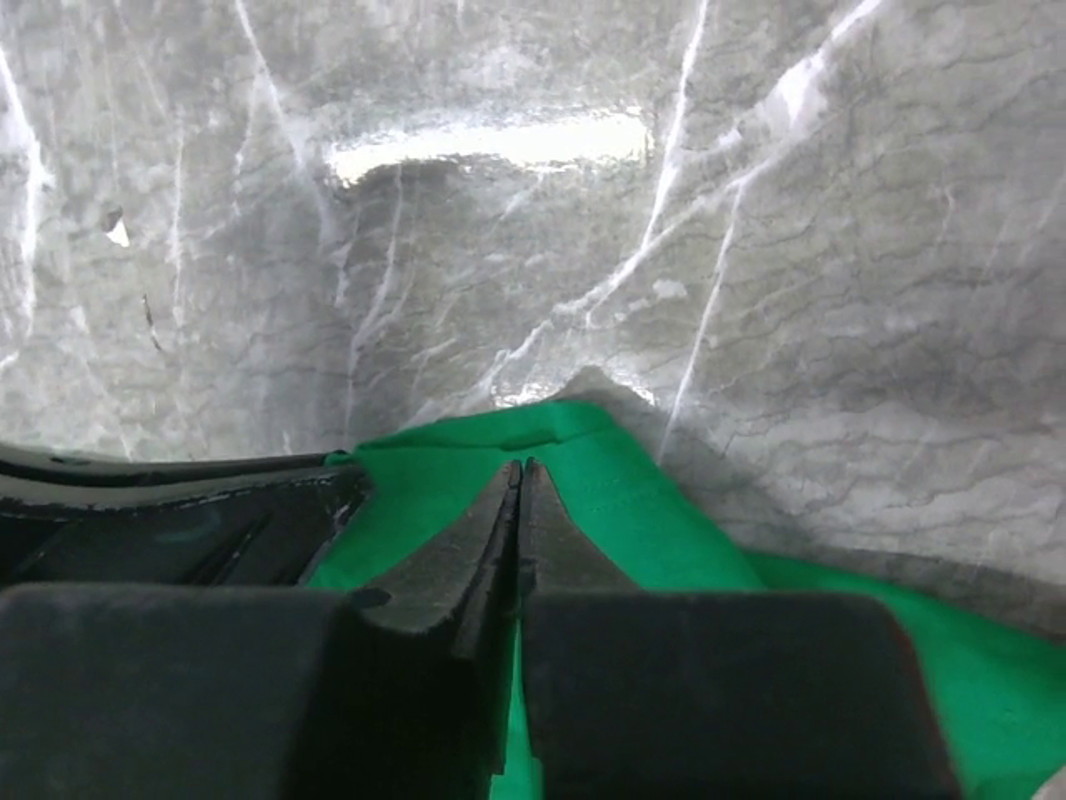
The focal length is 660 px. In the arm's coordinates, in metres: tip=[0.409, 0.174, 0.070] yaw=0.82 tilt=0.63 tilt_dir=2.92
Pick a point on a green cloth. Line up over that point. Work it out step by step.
Green cloth: at (993, 675)
Where the gripper would land: (589, 405)
Error right in the picture: about 0.111 m
Error up in the picture: about -0.053 m
Picture right, in the arm's axes = (cos(yaw), sin(yaw)) = (cos(0.82), sin(0.82)) = (0.682, 0.731)
Picture up, in the arm's axes = (-sin(yaw), cos(yaw)) = (-0.731, 0.682)
Move = error right * picture right + error up * picture up = 0.111 * (0.682, 0.731) + (-0.053) * (-0.731, 0.682) = (0.114, 0.045) m
Goal = tip + move = (0.409, 0.174) + (0.114, 0.045) = (0.523, 0.219) m
Length of the move = sqrt(0.114^2 + 0.045^2) = 0.123 m
Lined up to begin with (within 0.02 m)? 0.123 >= 0.02, so no
